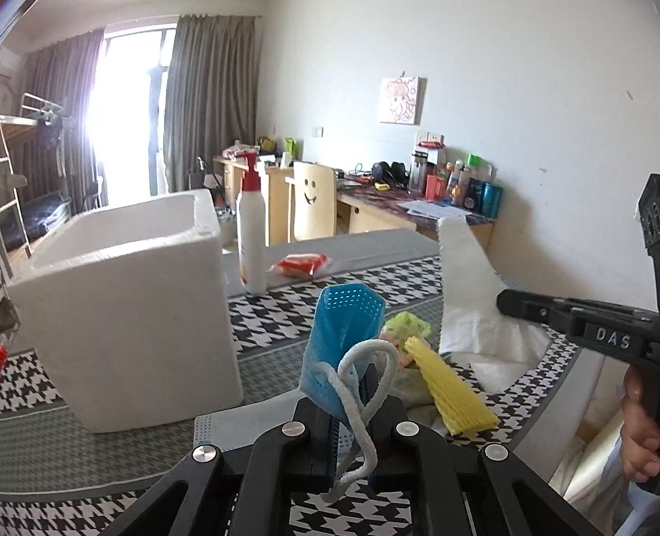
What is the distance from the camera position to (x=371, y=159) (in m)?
1.777

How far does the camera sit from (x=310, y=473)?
60 millimetres

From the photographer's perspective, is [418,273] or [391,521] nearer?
[391,521]

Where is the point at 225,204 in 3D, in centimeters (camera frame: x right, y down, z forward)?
(-109.0, -67.6, 282.9)

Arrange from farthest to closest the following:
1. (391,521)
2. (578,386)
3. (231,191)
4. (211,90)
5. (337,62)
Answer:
(211,90) → (231,191) → (337,62) → (578,386) → (391,521)

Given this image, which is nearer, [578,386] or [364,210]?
[578,386]

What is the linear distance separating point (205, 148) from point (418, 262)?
11.544ft

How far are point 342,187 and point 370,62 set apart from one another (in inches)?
43.04

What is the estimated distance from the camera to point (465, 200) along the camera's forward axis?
1173 mm

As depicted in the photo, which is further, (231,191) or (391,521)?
(231,191)

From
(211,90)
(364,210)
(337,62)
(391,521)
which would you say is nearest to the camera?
(391,521)

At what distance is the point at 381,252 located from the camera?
0.599m

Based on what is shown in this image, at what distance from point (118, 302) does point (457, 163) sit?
1380 millimetres

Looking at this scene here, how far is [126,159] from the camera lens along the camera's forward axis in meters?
2.783

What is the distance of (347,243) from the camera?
0.621 metres

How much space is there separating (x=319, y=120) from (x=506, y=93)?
1572 mm

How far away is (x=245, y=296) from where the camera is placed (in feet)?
1.332

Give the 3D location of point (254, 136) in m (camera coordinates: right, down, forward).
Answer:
(-1.002, -1.749, 3.454)

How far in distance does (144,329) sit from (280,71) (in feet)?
10.947

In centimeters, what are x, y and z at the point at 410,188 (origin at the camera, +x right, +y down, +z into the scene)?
(38.4, -39.1, 132.6)

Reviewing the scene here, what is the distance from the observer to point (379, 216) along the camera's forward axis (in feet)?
3.213

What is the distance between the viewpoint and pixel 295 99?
2.471 metres

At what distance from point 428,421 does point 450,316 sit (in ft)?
0.336
